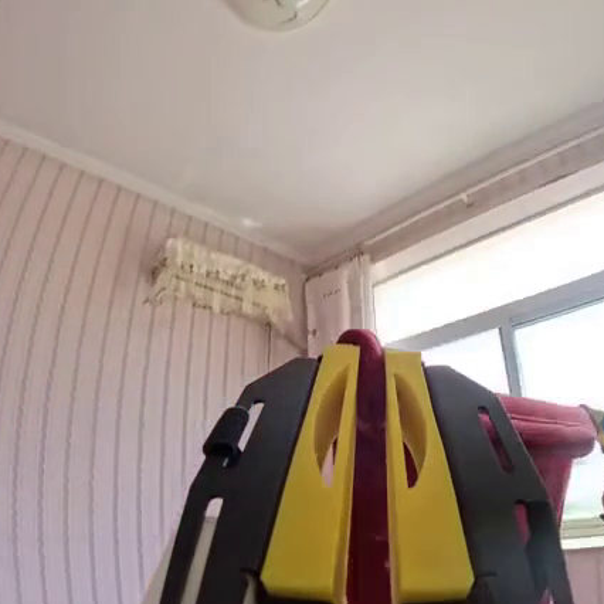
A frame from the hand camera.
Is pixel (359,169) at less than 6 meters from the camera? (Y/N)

Y

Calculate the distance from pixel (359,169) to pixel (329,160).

0.24 meters

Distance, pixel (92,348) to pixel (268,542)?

2.57 meters

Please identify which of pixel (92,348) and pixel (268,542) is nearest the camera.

pixel (268,542)

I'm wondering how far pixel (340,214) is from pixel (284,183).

0.60 meters

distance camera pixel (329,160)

2.78 meters

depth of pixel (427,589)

0.05 meters

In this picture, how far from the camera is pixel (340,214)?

3.34 meters

